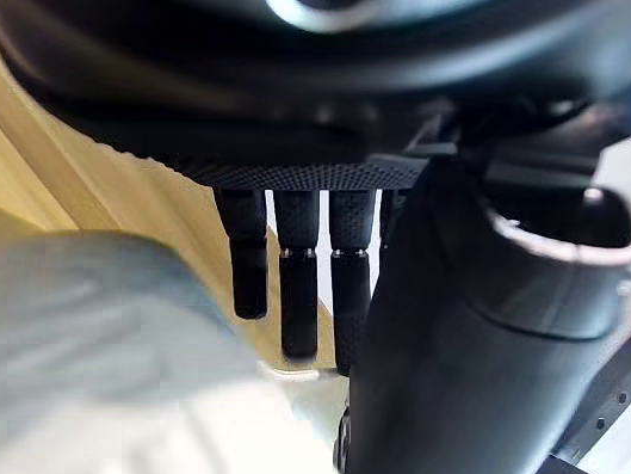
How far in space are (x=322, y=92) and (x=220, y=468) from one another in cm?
7.0

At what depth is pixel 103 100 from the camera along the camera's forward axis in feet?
0.150

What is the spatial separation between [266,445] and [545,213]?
2.79 inches

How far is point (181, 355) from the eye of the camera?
0.075m

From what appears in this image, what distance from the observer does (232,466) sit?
0.069 meters

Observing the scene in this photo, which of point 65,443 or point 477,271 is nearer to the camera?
point 477,271

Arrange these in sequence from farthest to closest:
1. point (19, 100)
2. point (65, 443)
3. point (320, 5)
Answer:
point (19, 100) → point (65, 443) → point (320, 5)

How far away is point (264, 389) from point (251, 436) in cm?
1.3

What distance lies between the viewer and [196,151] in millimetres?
51

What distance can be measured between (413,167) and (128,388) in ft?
0.254

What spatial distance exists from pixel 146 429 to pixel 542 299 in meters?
0.076

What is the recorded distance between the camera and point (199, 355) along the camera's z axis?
76 millimetres

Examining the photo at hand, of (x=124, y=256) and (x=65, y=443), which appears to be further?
(x=124, y=256)

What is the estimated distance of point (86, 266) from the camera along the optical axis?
8.6 cm

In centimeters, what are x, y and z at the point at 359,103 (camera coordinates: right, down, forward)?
(0.6, -1.7, 4.6)

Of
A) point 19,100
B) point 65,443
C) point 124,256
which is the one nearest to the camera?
point 65,443

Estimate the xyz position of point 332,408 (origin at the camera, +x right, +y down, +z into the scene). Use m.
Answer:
(0.005, 0.058, 0.115)

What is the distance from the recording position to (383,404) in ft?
0.164

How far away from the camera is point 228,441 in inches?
2.89

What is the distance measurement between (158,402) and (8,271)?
5.5cm

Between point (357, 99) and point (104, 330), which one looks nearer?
point (357, 99)

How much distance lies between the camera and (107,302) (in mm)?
79

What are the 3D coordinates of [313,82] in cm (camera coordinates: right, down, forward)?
(0.0, -1.8, 4.4)
